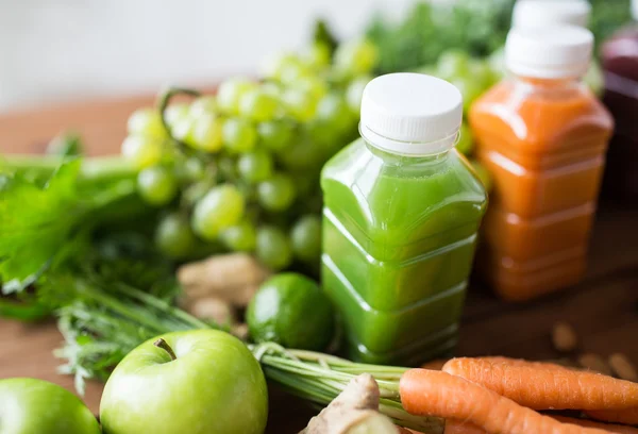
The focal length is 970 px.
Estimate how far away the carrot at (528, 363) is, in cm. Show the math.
Edge pixels: (472, 357), (574, 369)
Real size: about 4.8 cm
Size in pixels = sqrt((574 - 472)^2 + (369 - 357)^2) = 103 px
Depth = focal length * real size / size in pixels = 970 * 4.8 / 103 = 45.2 cm
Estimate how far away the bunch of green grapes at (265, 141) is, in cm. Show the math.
Edge pixels: (126, 136), (355, 135)
Real size: about 12.2 cm
Size in pixels = sqrt((355 - 126)^2 + (136 - 135)^2) = 229 px
Depth = focal length * real size / size in pixels = 970 * 12.2 / 229 = 51.7 cm
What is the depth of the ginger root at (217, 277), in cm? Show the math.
Edge pixels: (176, 275), (269, 275)
Real size: about 5.0 cm
Size in pixels = 269 - 176 = 93 px
Depth = focal length * real size / size in pixels = 970 * 5.0 / 93 = 52.2 cm
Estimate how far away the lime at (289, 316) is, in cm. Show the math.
Edge pixels: (246, 312), (333, 312)
Real size: about 4.2 cm
Size in pixels = 333 - 246 = 87 px
Depth = focal length * real size / size in pixels = 970 * 4.2 / 87 = 46.8 cm
